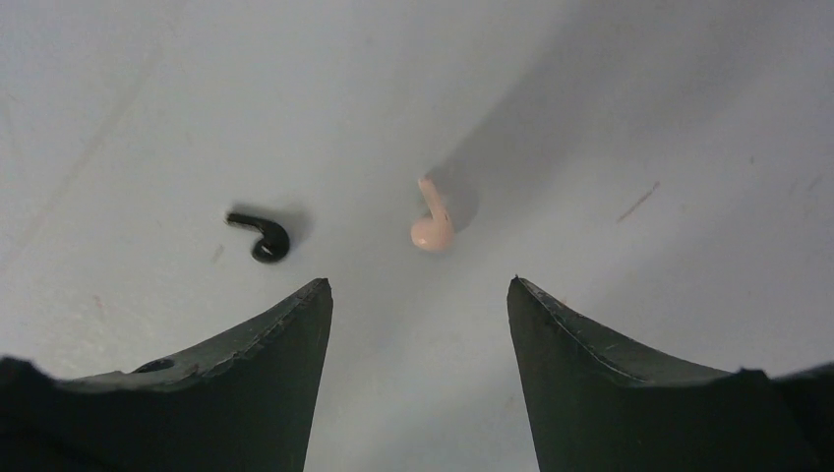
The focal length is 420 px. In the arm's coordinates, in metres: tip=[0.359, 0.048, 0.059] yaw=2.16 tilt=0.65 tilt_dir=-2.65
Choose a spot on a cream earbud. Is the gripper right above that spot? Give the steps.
Cream earbud: pixel (433, 230)
Going straight down, the gripper lands at: (412, 249)
Offset right in the image: about 0.009 m
Offset up in the image: about 0.010 m
Image right, in the arm's axes = (cos(yaw), sin(yaw)) = (cos(2.16), sin(2.16)) = (-0.556, 0.831)
Image up, in the arm's axes = (-sin(yaw), cos(yaw)) = (-0.831, -0.556)
Move = offset right * image right + offset up * image up = 0.009 * (-0.556, 0.831) + 0.010 * (-0.831, -0.556) = (-0.013, 0.002) m
Goal = tip + move = (0.359, 0.048) + (-0.013, 0.002) = (0.346, 0.050) m
Length of the move = sqrt((-0.013)^2 + 0.002^2) = 0.013 m
Lined up (within 0.02 m)? 0.013 < 0.02, so yes
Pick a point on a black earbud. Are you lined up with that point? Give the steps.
Black earbud: pixel (270, 248)
Going straight down, the gripper lands at: (412, 249)
Offset right in the image: about -0.062 m
Offset up in the image: about 0.004 m
Image right, in the arm's axes = (cos(yaw), sin(yaw)) = (cos(2.16), sin(2.16)) = (-0.556, 0.831)
Image up, in the arm's axes = (-sin(yaw), cos(yaw)) = (-0.831, -0.556)
Move = offset right * image right + offset up * image up = -0.062 * (-0.556, 0.831) + 0.004 * (-0.831, -0.556) = (0.031, -0.054) m
Goal = tip + move = (0.359, 0.048) + (0.031, -0.054) = (0.390, -0.006) m
Length of the move = sqrt(0.031^2 + (-0.054)^2) = 0.062 m
Lined up (within 0.02 m)? 0.062 >= 0.02, so no
